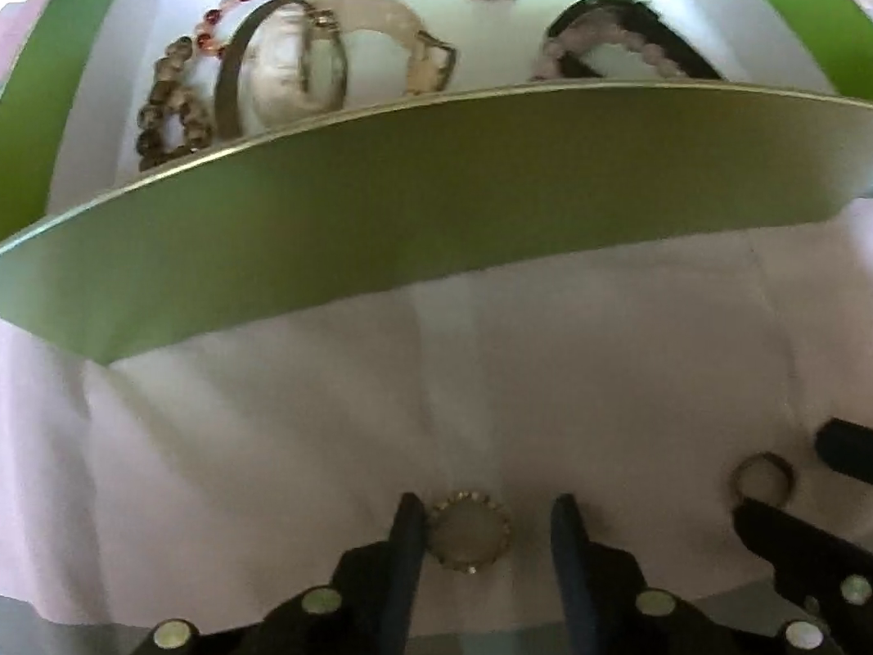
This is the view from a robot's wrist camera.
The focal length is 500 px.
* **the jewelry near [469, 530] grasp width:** 2 cm.
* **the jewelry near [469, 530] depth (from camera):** 13 cm.
